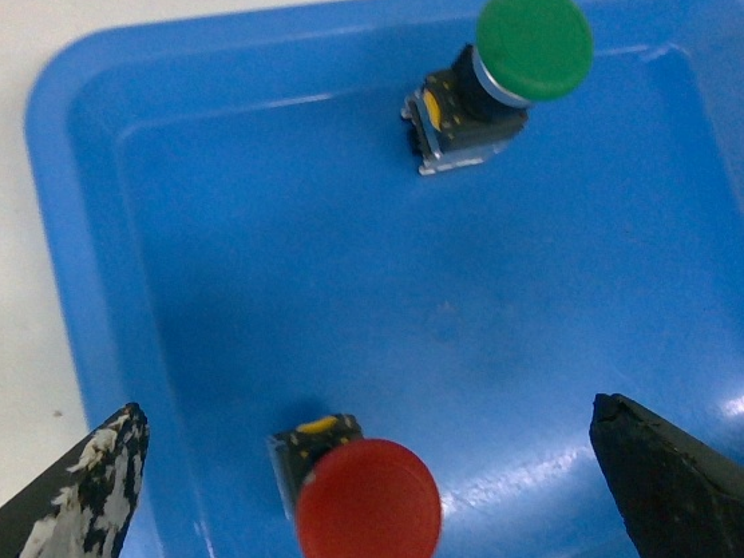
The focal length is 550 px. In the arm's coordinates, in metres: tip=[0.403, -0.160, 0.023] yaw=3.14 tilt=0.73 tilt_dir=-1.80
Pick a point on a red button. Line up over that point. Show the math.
Red button: at (368, 515)
Going straight down, the gripper lands at: (298, 407)
Gap right in the picture ≈ 0.008 m
Gap up in the picture ≈ -0.026 m
Picture right, in the arm's axes = (cos(yaw), sin(yaw)) = (cos(3.14), sin(3.14)) = (-1.000, 0.002)
Picture up, in the arm's axes = (-sin(yaw), cos(yaw)) = (-0.002, -1.000)
Move = gap right * picture right + gap up * picture up = 0.008 * (-1.000, 0.002) + (-0.026) * (-0.002, -1.000) = (-0.008, 0.026) m
Target = tip + move = (0.403, -0.160) + (-0.008, 0.026) = (0.395, -0.134) m
Length of the move = sqrt((-0.008)^2 + 0.026^2) = 0.027 m
Lined up before moving (within 0.02 m)? 0.027 >= 0.02, so no
